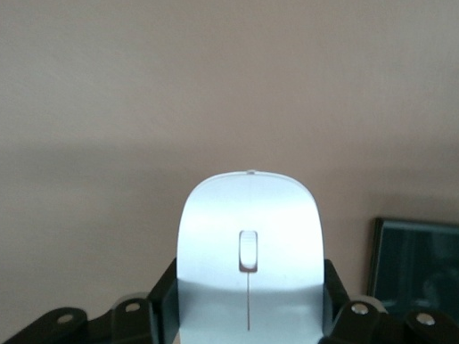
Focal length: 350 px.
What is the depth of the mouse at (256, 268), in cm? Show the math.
Physical size ≈ 5.8 cm
Opposite edges: (176, 268), (323, 268)
Size in pixels = 323 − 176 = 147 px
Distance = focal length × physical size / size in pixels = 350 × 5.8 / 147 = 13.8 cm
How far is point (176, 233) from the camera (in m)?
0.27
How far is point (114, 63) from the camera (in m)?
0.26
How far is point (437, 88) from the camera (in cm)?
26.0
